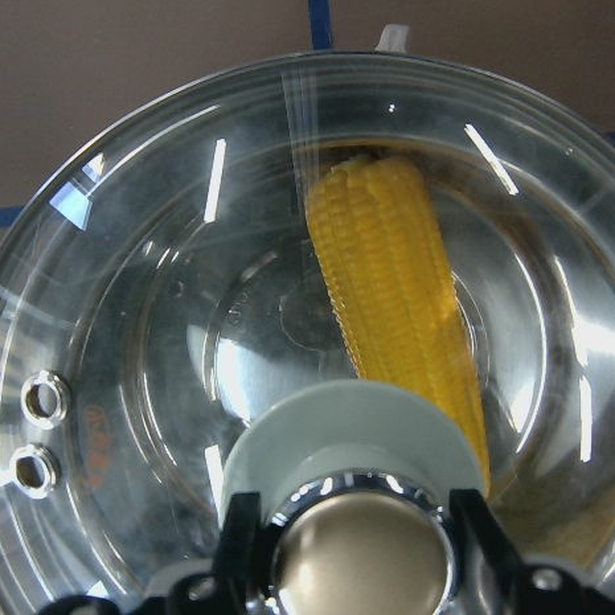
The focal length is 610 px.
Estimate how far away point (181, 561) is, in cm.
24.5
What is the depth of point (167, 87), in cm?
30.4
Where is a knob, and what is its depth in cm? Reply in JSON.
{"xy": [365, 556], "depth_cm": 13.3}
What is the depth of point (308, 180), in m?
0.225
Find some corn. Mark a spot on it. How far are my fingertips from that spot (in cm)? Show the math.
Where the fingertips would meet: pixel (354, 523), depth ≈ 16.0 cm
Corn: pixel (392, 285), depth ≈ 22.5 cm
Forward = object depth − fingertip depth = 22.5 − 16.0 = 6.5 cm
Right of the fingertips ≈ 1.8 cm
Down from the fingertips ≈ -6.3 cm
Straight-line distance = √(forward² + right² + down²) = √(6.5² + 1.8² + (-6.3)²) = 9.2 cm
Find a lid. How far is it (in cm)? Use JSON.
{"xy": [148, 312], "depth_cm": 25.6}
